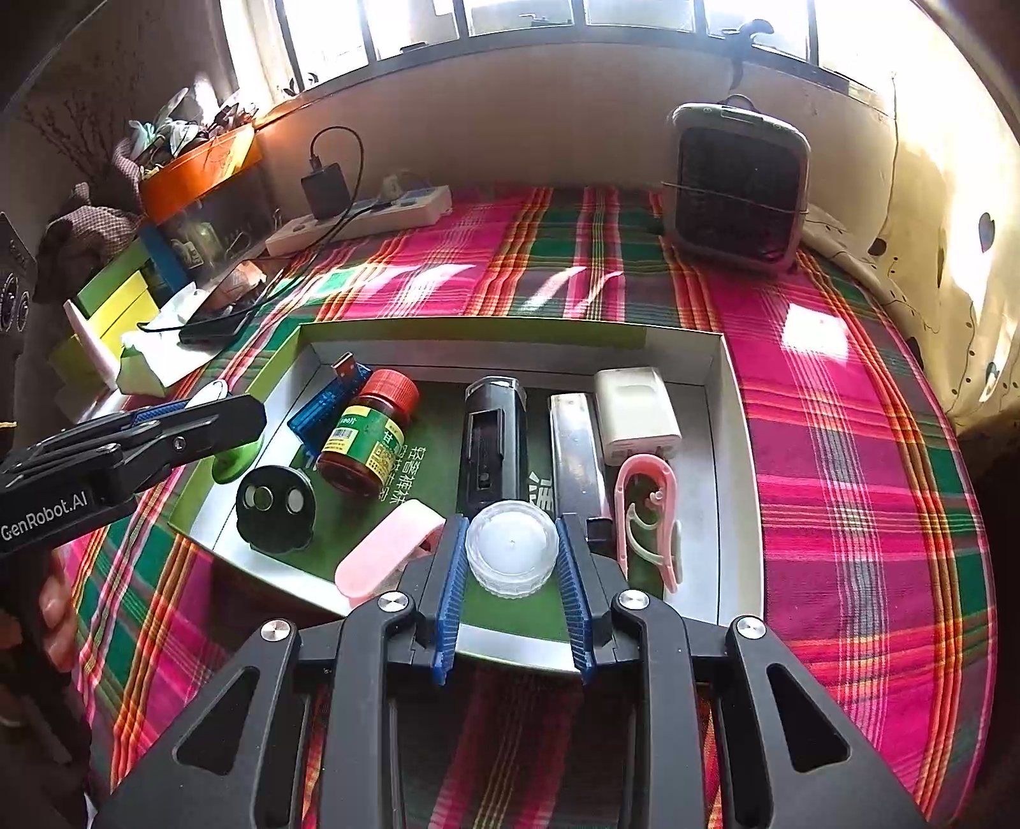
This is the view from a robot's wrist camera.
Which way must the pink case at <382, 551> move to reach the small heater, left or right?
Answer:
right
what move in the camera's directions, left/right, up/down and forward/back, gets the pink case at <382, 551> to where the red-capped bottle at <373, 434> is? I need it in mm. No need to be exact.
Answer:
left by 12 millimeters / up by 41 millimeters / forward by 31 millimeters
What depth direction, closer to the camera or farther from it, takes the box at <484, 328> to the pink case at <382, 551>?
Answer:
closer
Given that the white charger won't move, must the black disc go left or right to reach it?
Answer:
right
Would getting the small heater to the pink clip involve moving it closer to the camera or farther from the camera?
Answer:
closer
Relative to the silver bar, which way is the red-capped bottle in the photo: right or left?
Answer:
left
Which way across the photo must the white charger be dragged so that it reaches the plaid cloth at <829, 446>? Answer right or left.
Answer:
right
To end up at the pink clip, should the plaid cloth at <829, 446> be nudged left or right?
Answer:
left
